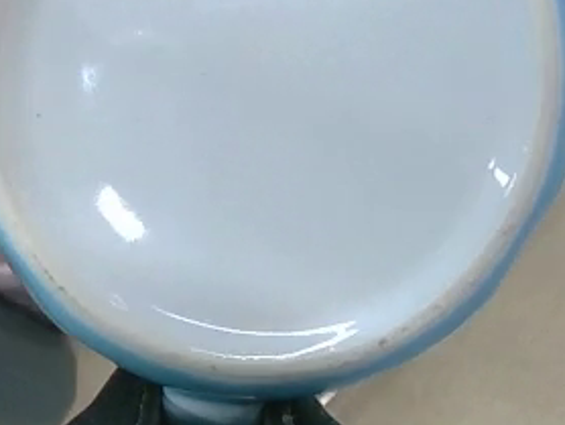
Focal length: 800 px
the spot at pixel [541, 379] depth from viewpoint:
418 mm.
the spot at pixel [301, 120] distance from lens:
99 mm.
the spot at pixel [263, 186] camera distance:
99 mm.
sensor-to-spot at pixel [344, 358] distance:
103 mm.
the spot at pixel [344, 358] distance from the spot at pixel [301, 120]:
31 mm.
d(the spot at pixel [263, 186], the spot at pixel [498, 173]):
29 mm.
